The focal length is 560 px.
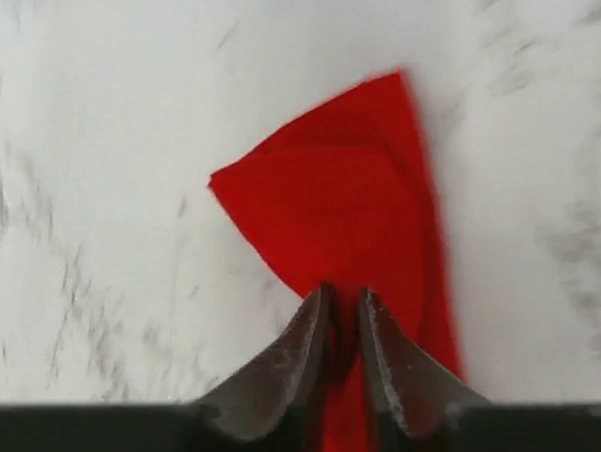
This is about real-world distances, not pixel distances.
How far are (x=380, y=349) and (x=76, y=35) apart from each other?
0.203 meters

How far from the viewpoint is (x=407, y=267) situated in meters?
0.184

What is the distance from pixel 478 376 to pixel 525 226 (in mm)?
53

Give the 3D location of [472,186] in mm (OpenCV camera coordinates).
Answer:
(60, -14, 193)

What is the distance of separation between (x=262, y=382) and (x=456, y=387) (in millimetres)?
30

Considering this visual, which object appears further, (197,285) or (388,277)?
(197,285)

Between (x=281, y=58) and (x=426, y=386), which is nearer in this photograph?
(x=426, y=386)

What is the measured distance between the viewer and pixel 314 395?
0.099 meters

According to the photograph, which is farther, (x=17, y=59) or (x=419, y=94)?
(x=17, y=59)

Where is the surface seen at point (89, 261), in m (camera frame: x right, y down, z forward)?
(-0.081, 0.014, 0.226)

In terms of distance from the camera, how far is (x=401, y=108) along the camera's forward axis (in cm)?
19.7

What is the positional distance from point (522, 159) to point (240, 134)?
0.342 feet

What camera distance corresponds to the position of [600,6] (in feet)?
0.623

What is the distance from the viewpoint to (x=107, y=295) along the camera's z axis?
0.222m

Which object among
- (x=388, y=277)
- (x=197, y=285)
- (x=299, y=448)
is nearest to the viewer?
(x=299, y=448)

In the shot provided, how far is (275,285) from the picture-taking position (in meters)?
0.206

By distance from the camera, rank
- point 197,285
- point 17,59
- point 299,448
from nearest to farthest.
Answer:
point 299,448, point 197,285, point 17,59

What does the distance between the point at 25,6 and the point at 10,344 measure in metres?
0.142

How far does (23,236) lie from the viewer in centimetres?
23.5

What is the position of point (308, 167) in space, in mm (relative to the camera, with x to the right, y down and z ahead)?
(3, -20, 192)

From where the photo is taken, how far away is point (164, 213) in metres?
0.221

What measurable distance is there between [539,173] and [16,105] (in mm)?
211

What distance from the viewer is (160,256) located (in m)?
0.219
